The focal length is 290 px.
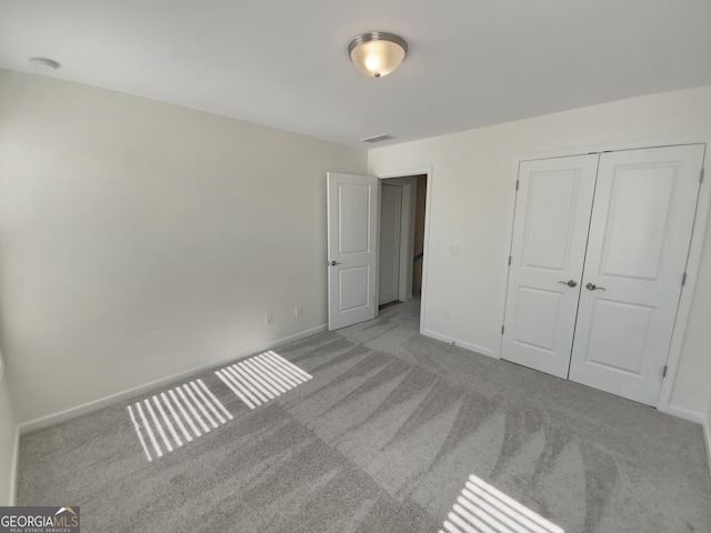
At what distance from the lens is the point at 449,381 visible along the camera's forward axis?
2.65 m

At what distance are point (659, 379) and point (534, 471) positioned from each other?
145 centimetres

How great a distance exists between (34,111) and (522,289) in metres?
4.01

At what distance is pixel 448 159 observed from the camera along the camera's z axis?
10.5 feet

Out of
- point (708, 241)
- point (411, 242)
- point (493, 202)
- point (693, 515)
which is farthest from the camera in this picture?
point (411, 242)

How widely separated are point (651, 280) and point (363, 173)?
123 inches

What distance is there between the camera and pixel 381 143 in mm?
3617

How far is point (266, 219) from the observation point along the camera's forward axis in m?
3.03

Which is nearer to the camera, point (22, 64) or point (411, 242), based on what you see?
point (22, 64)

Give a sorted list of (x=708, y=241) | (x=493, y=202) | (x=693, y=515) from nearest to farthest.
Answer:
(x=693, y=515)
(x=708, y=241)
(x=493, y=202)

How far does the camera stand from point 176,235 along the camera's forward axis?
2.46 metres

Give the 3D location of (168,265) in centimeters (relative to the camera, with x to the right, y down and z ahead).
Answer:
(-158, 0, 245)

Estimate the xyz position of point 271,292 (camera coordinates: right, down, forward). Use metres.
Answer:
(-0.92, 0.29, 3.19)

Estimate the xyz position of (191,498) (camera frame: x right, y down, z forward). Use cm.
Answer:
(-87, 123, 154)

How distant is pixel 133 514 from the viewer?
1.45 m

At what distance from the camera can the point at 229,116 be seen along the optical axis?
2643mm

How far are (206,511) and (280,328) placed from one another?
6.33 ft

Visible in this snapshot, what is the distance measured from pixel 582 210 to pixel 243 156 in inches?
121

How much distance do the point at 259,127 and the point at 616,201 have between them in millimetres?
3198

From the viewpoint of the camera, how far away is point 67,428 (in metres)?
2.03

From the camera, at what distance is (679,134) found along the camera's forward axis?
2043 millimetres

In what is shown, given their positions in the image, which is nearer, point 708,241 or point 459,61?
point 459,61

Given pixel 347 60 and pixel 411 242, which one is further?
pixel 411 242
